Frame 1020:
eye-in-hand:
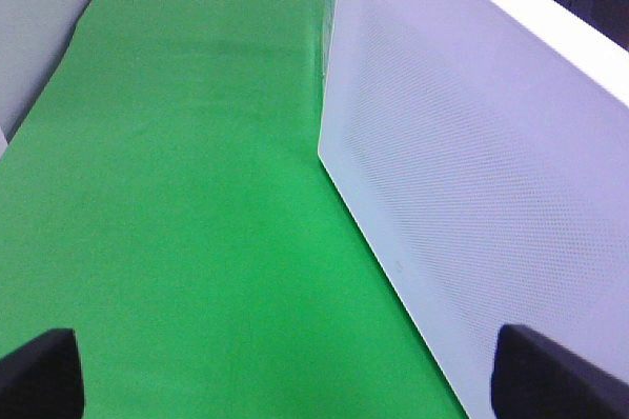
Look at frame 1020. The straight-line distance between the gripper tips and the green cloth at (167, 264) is 35.6cm.
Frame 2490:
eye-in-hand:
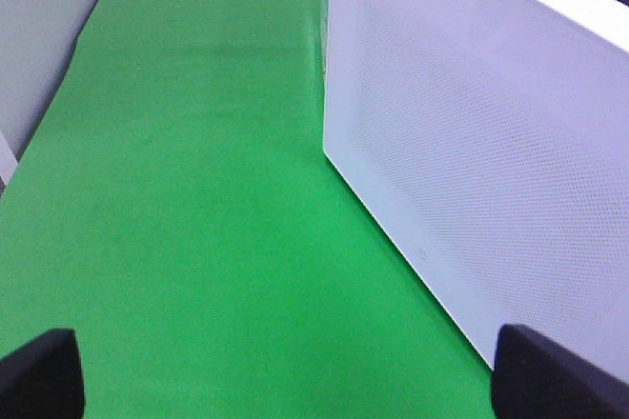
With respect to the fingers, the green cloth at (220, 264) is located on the left.
